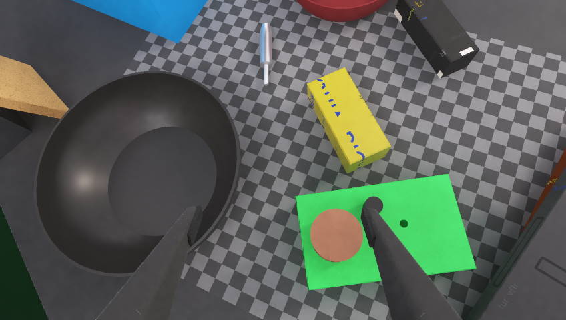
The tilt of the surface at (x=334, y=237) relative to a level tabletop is 0 deg.
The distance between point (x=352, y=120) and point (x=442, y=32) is 4 in.
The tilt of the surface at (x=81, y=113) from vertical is 12 deg.
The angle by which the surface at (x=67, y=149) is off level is 67 deg.
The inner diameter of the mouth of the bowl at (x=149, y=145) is 5 in.
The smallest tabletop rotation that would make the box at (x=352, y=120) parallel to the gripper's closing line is 66 deg.
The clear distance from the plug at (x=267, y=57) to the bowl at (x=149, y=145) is 2 in.
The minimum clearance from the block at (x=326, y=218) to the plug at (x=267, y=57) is 4 in.
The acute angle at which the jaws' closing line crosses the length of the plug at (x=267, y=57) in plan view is 88 deg.
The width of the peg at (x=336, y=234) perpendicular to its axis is 1 in.
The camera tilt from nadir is 19 deg.
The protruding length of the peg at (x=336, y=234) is 1 in.
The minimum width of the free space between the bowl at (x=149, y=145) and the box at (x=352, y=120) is 2 in.
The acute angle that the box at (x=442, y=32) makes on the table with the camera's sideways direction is 67 deg.
